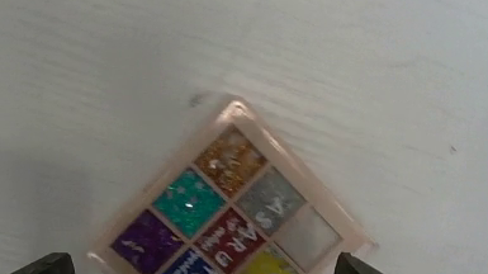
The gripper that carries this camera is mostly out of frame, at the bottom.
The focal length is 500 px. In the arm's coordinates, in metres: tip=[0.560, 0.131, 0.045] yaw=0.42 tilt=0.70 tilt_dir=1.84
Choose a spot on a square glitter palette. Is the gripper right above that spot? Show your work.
Square glitter palette: at (227, 245)
Going straight down, the gripper lands at: (197, 248)
Error right in the image ~ 0.010 m
Error up in the image ~ 0.000 m
Image right, in the arm's axes = (cos(yaw), sin(yaw)) = (cos(0.42), sin(0.42)) = (0.913, 0.408)
Image up, in the arm's axes = (-sin(yaw), cos(yaw)) = (-0.408, 0.913)
Move = error right * image right + error up * image up = 0.010 * (0.913, 0.408) + 0.000 * (-0.408, 0.913) = (0.009, 0.004) m
New position = tip + move = (0.560, 0.131) + (0.009, 0.004) = (0.569, 0.135) m
Length of the move = sqrt(0.009**2 + 0.004**2) = 0.010 m
Lined up (within 0.02 m)? 0.010 < 0.02, so yes
